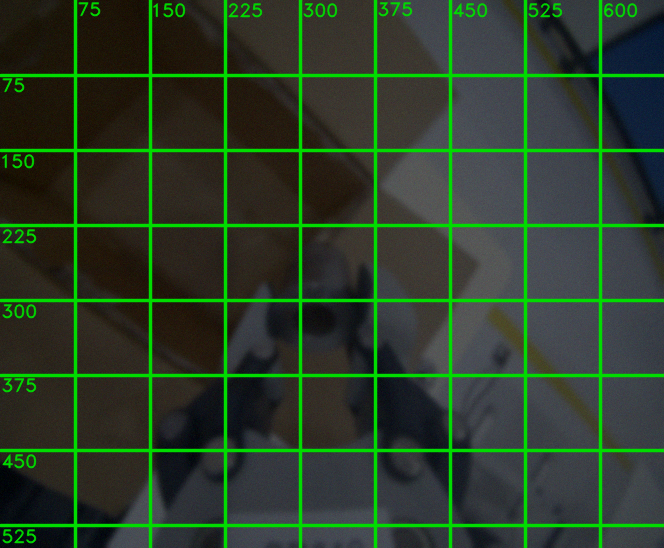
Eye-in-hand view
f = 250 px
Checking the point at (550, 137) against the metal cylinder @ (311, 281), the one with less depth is the metal cylinder @ (311, 281).
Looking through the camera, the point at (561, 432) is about 1545 mm away.
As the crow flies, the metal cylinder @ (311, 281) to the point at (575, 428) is 2549 mm.
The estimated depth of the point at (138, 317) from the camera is 222 mm.
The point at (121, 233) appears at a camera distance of 307 mm.
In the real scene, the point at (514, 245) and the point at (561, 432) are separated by 1319 mm, point to point.
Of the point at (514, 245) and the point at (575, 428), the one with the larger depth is the point at (575, 428).
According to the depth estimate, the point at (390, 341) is 93 mm from the camera.
